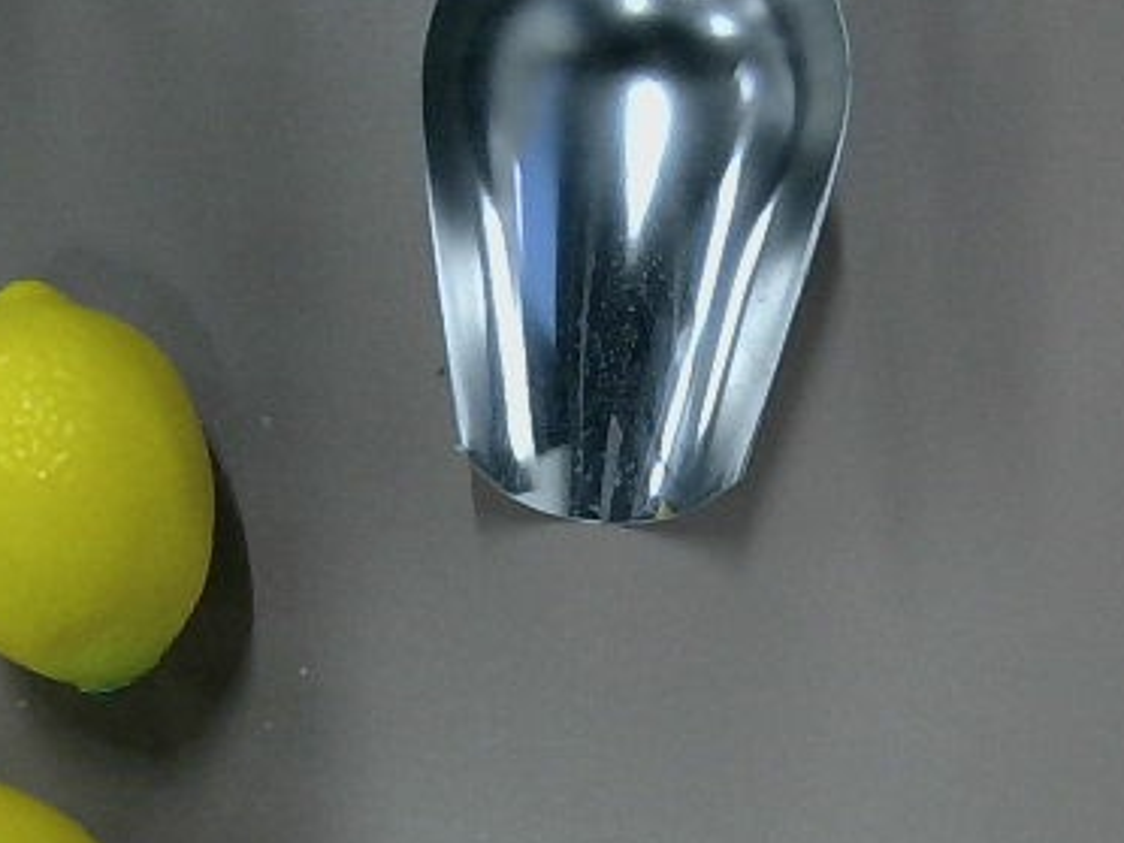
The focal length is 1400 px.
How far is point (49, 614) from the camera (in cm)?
30.0
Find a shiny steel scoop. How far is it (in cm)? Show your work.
Location: (633, 61)
Opposite edges: (430, 205), (823, 205)
Apparent span = 823 - 430 = 393 px
Actual span ≈ 9.3 cm
Depth = focal length × actual span / apparent span = 1400 × 9.3 / 393 = 33.1 cm
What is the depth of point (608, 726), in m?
0.362
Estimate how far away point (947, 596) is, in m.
0.363
